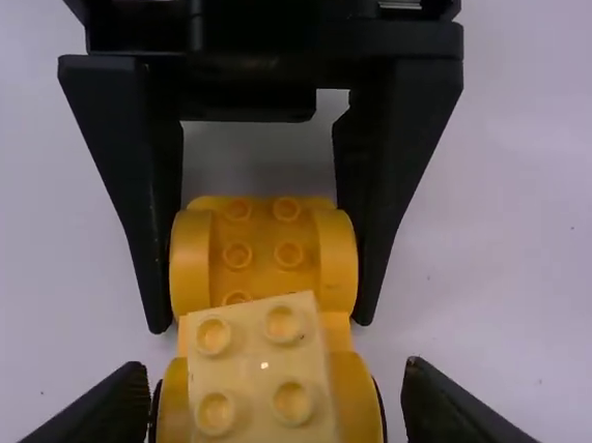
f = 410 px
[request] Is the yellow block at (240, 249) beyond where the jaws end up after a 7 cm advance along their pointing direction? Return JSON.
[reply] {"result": false}
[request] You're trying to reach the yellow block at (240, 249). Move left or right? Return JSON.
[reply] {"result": "left"}
